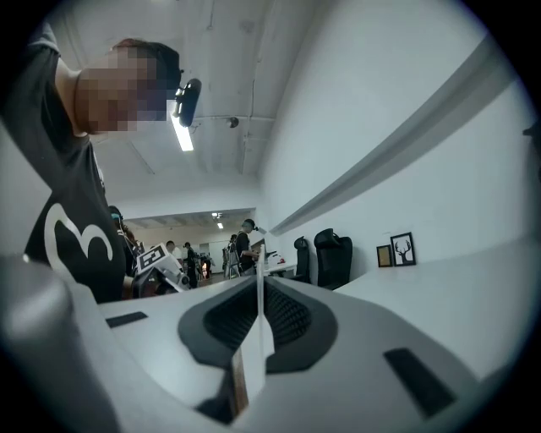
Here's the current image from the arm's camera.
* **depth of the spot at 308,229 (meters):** 1.57
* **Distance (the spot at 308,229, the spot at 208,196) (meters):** 2.27
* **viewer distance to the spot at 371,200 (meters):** 0.77
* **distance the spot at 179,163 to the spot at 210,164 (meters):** 0.74
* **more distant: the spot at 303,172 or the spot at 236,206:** spot at 236,206
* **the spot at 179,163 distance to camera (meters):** 2.49
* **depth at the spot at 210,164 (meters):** 2.66
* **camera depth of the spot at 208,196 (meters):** 2.73
